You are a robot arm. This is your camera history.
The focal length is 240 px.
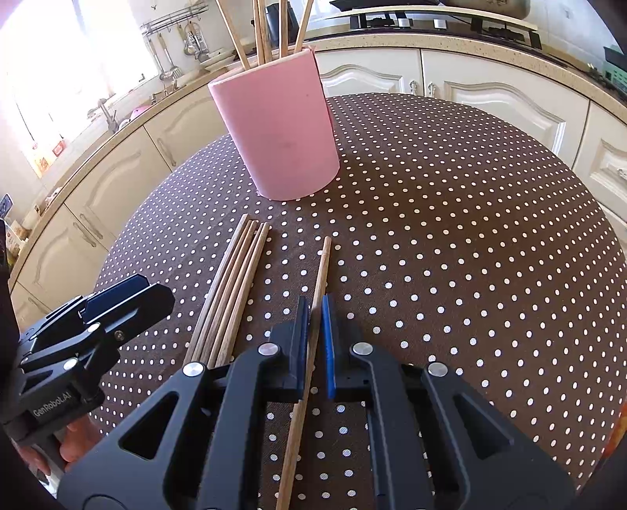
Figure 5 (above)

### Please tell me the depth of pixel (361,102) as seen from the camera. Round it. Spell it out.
Thirty-one centimetres.

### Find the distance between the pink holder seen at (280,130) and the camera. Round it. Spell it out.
Fifteen centimetres.

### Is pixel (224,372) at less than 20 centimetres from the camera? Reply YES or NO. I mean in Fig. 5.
YES.

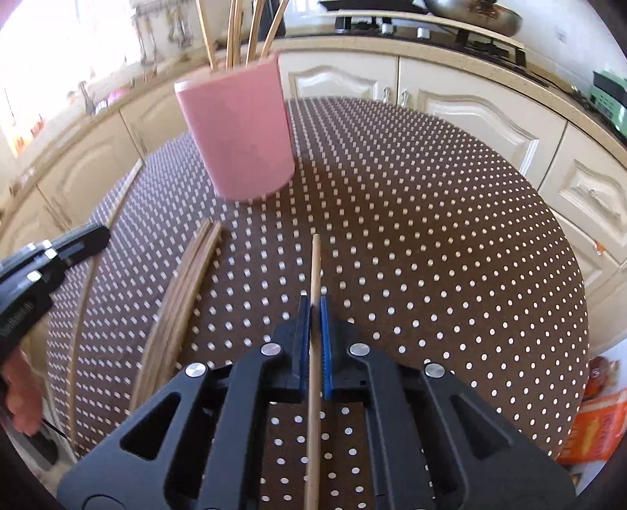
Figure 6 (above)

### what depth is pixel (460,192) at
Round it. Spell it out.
Nineteen centimetres.

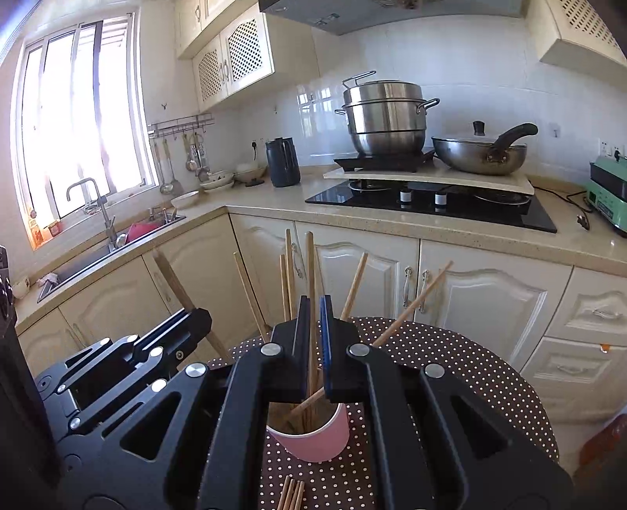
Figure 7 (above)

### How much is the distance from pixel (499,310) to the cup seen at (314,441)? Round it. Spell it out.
Fifty-five centimetres.

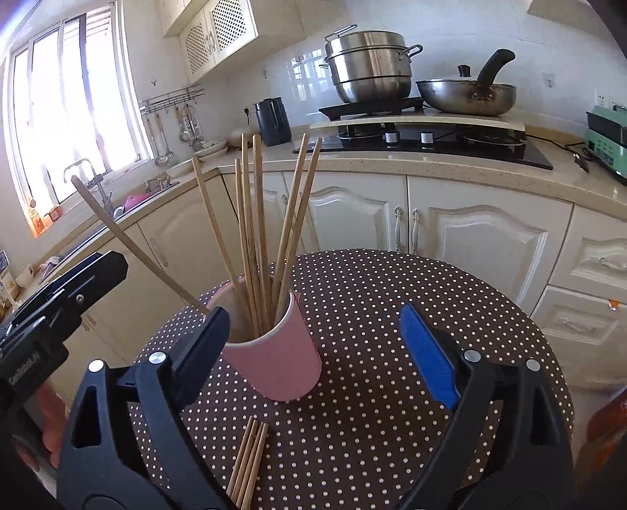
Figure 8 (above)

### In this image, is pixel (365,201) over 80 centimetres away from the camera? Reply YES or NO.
NO.

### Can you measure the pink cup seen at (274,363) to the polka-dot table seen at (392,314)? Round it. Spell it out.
Sixteen centimetres.

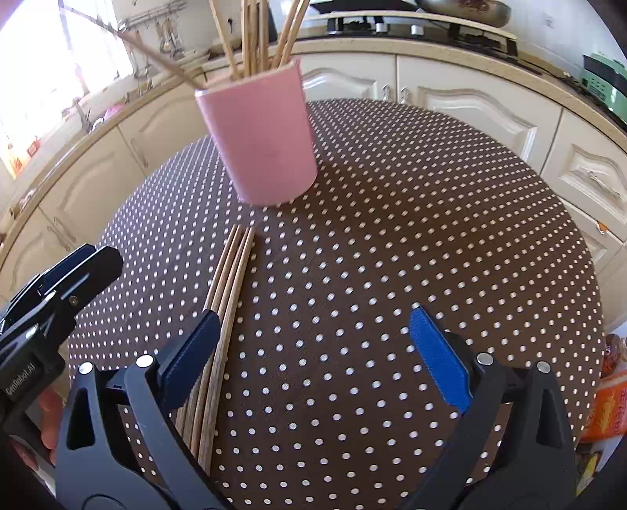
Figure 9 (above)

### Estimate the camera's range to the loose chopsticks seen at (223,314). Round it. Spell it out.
Fifteen centimetres.

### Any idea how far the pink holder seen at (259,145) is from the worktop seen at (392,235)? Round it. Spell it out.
Twelve centimetres.

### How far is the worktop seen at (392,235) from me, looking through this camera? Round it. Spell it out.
Seventeen centimetres.

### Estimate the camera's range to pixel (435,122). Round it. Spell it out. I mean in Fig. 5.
Twenty-three centimetres.

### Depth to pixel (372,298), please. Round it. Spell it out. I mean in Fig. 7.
Seventy-two centimetres.

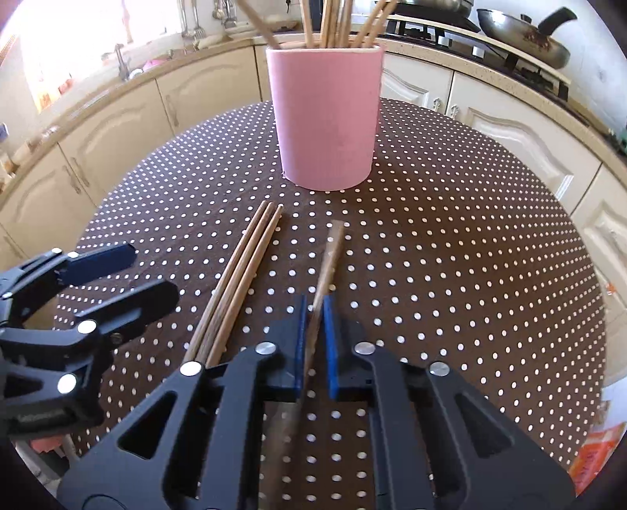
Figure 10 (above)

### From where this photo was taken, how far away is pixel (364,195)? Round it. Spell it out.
Nineteen centimetres.

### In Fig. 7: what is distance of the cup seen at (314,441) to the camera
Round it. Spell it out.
Sixteen centimetres.

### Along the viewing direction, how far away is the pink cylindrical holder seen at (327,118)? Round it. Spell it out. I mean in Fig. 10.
Fourteen centimetres.

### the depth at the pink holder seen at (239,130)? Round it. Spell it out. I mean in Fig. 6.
Fifteen centimetres.

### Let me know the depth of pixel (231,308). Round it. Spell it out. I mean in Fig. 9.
Fifteen centimetres.

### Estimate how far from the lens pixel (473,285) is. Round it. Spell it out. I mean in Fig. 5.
Twelve centimetres.

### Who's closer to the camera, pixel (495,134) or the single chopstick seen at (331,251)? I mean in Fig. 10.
The single chopstick seen at (331,251).

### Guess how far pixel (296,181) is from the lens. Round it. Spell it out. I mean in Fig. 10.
Twenty centimetres.

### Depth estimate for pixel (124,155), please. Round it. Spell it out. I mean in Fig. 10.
Sixty-five centimetres.

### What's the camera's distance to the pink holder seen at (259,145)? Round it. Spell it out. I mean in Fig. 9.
Sixteen centimetres.

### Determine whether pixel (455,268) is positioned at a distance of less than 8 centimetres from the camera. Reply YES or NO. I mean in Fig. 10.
NO.

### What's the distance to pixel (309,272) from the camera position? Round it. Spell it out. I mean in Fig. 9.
Sixteen centimetres.

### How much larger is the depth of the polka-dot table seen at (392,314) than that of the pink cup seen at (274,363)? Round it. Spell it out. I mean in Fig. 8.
Eleven centimetres.

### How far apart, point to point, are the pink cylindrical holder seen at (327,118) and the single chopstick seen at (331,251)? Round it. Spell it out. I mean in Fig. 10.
Nine centimetres.

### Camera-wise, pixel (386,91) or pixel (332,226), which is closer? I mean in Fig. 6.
Pixel (332,226).

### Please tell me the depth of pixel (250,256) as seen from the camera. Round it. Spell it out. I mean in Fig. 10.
Fifteen centimetres.

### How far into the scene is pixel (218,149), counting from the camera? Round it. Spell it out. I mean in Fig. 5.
Thirty-two centimetres.

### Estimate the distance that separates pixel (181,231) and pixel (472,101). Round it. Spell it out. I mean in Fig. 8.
One hundred eleven centimetres.

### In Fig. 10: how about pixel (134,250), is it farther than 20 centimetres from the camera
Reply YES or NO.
NO.

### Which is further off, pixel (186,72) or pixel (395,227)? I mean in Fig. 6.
Pixel (186,72).

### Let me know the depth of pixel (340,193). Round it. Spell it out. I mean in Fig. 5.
Nineteen centimetres.

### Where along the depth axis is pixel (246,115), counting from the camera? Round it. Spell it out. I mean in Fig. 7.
One hundred forty-nine centimetres.

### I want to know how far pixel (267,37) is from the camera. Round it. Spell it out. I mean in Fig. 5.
Sixteen centimetres.

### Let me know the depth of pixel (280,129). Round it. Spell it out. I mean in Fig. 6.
Eighteen centimetres.

